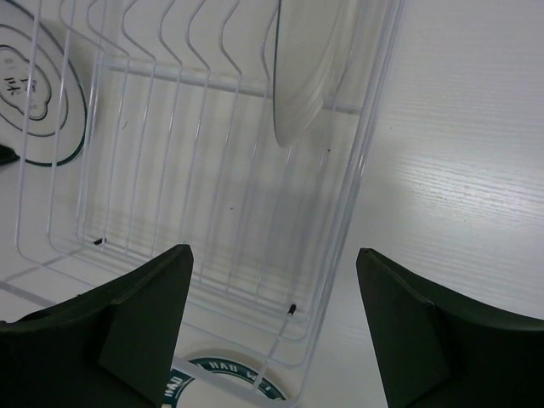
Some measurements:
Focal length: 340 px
Which is the closer of the two, pixel [217, 206] or pixel [484, 101]?
pixel [484, 101]
Which of pixel [447, 307] or pixel [60, 198] is the shorter distance from the camera?
pixel [447, 307]
Range to pixel [73, 268] in mm? No need to be exact.
398
camera to pixel [311, 174] distance pls
Report lengths in mm. No need to be exact.
306
How far back from the lens is pixel [193, 244] in mm? No need to be exact.
348
